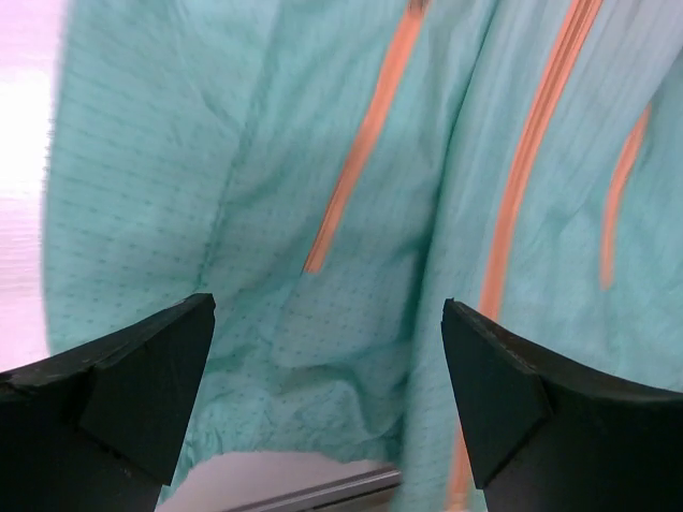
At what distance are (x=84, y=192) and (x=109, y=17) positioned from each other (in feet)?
0.224

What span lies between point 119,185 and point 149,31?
0.206 ft

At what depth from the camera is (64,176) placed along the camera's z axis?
0.546 feet

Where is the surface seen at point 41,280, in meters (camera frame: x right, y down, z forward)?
(-0.132, 0.011, 0.184)

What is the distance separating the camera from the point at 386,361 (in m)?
0.236

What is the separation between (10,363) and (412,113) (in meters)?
0.223

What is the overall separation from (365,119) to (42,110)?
5.42 inches

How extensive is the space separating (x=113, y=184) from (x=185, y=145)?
3.3cm

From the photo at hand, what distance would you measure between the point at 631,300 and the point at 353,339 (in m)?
0.197

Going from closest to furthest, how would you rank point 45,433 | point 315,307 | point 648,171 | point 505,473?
point 45,433 < point 505,473 < point 315,307 < point 648,171

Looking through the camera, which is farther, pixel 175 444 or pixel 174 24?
pixel 174 24

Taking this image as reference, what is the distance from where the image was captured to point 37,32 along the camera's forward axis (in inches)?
6.25

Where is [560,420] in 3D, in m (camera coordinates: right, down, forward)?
(0.036, 0.027, 0.068)

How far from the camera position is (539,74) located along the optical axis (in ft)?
0.725

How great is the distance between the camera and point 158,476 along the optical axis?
10.7 cm

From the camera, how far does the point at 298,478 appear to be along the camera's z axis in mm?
243

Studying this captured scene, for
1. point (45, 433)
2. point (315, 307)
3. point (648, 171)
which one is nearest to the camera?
point (45, 433)

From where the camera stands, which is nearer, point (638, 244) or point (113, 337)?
point (113, 337)

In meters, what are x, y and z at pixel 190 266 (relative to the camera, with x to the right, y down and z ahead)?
(-0.068, 0.005, 0.189)

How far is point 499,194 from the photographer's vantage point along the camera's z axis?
0.757 ft

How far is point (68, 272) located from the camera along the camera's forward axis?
16.9cm

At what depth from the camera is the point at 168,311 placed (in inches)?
4.92

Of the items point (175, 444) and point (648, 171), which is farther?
point (648, 171)
